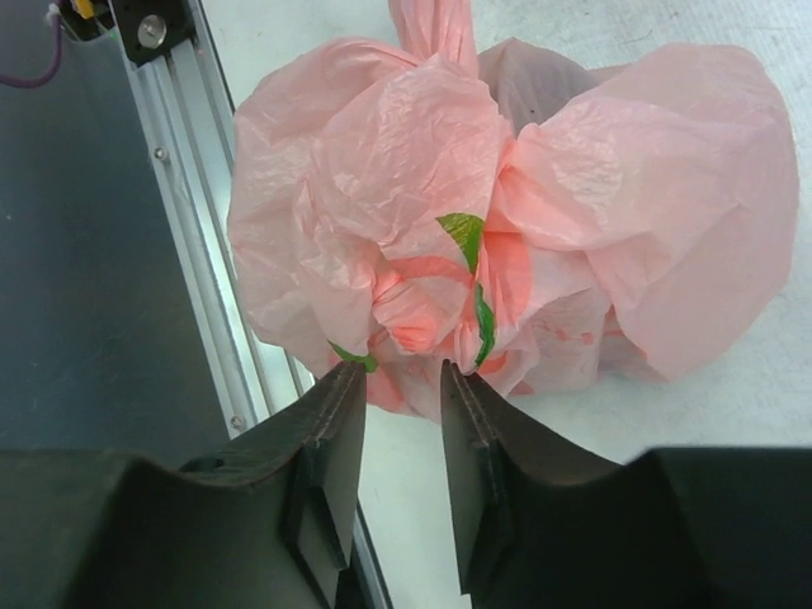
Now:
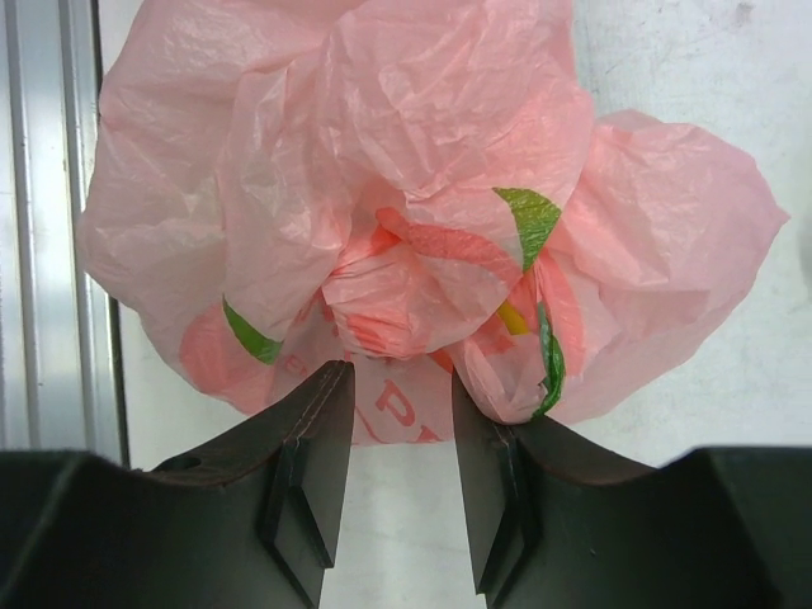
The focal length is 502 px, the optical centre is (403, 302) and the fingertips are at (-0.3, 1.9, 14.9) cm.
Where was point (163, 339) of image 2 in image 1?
[317, 368]
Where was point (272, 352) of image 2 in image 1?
[367, 363]
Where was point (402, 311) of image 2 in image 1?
[425, 317]
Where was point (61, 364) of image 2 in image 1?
[286, 398]
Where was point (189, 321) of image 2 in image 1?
[327, 353]
